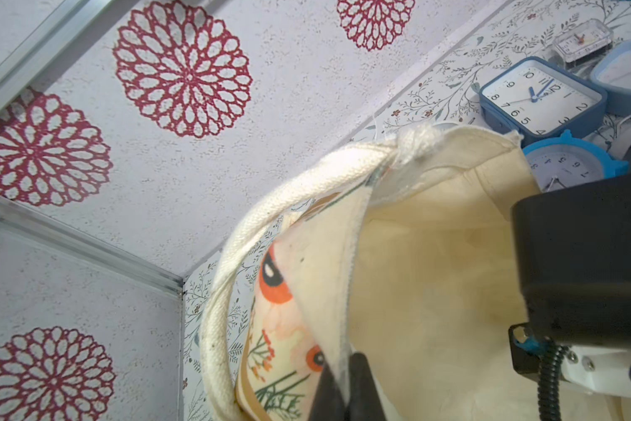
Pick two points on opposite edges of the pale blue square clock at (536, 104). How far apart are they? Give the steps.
True size ≈ 15.7 cm
Opposite edges: (490, 82), (592, 131)
Apparent size = √((592 − 490)² + (131 − 82)²) = 113 px
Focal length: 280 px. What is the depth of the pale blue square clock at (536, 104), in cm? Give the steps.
Depth = focal length × true size ÷ apparent size = 280 × 15.7 ÷ 113 = 38.9 cm
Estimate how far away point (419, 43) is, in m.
0.596
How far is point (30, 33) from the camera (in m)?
0.376
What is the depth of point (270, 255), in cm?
12.3
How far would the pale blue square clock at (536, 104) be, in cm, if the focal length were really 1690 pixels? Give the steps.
Depth = focal length × true size ÷ apparent size = 1690 × 15.7 ÷ 113 = 234.8 cm
